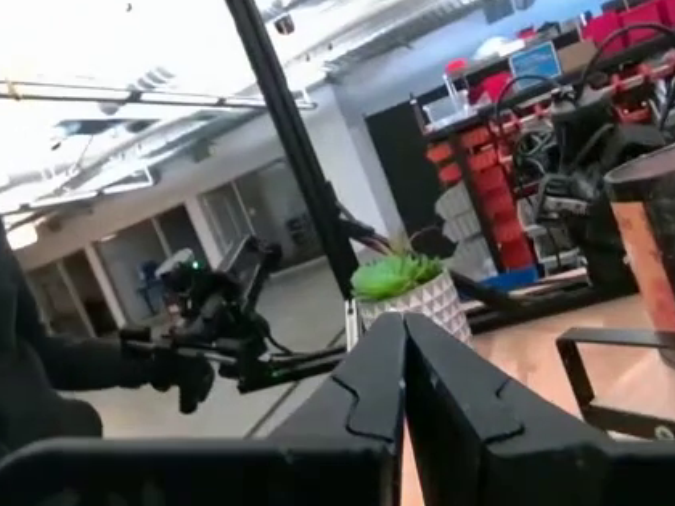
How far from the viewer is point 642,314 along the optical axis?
24.72 inches

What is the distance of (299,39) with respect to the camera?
5178mm

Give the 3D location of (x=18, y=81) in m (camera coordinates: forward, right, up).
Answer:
(4.042, -2.473, 1.335)

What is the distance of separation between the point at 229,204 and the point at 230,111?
1.014 m

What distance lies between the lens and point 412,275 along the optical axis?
26.36 inches

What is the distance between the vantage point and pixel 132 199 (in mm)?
5767

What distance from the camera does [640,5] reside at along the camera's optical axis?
1.961 meters

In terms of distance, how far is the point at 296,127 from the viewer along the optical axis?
0.809 meters

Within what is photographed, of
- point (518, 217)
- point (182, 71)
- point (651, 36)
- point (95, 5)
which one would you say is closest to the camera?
point (651, 36)

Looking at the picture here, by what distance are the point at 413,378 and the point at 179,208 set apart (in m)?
5.975

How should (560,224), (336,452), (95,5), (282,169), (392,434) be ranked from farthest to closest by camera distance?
(282,169), (95,5), (560,224), (392,434), (336,452)

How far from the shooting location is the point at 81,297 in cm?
567.8

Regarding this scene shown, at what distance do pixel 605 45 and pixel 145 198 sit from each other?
491.2cm

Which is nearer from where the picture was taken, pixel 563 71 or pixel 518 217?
pixel 563 71

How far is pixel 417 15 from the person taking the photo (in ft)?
16.507

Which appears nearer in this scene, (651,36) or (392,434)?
(392,434)

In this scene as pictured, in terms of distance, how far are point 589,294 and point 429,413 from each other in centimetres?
71.7

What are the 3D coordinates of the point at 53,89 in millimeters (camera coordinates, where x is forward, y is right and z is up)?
(4218, -2294, 1328)

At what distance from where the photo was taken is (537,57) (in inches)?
84.27

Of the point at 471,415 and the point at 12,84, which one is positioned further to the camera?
the point at 12,84

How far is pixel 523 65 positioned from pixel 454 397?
2.379 m

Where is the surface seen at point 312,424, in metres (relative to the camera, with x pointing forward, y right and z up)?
(0.062, -0.003, -0.020)

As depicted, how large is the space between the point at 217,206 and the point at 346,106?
177.0 cm
